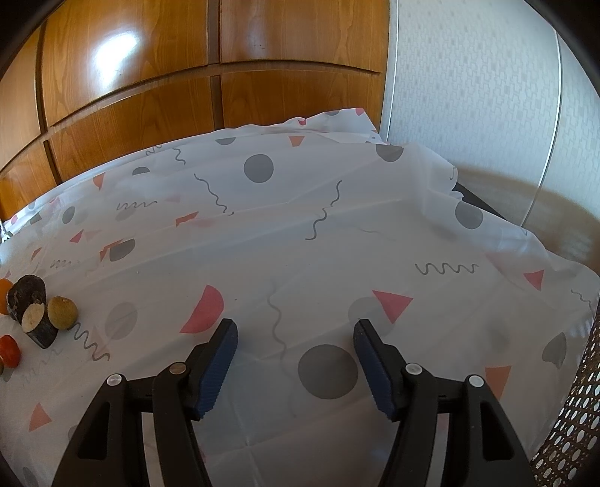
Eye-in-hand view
Of the point at (275, 374) and the point at (252, 138), which has the smaller depth?
point at (275, 374)
Taking depth into account, what's the distance between the point at (275, 374) and the point at (252, 138) in inches?
12.0
please estimate depth for the point at (162, 117)
I need it in inches.
12.4
